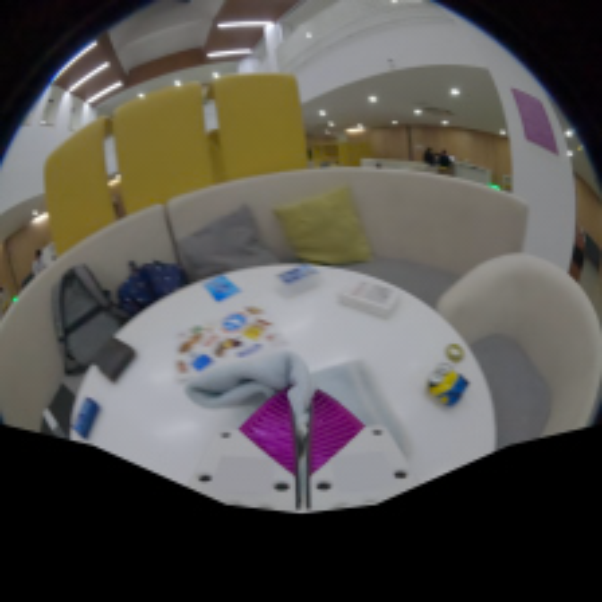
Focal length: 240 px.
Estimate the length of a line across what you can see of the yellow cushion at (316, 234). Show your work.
Real size ≈ 35.9 cm
Edges: (292, 242), (359, 222)
Apparent size = √((359 − 292)² + (242 − 222)²) = 70 px
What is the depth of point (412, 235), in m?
1.08
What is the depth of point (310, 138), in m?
8.21
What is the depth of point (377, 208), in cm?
111.7
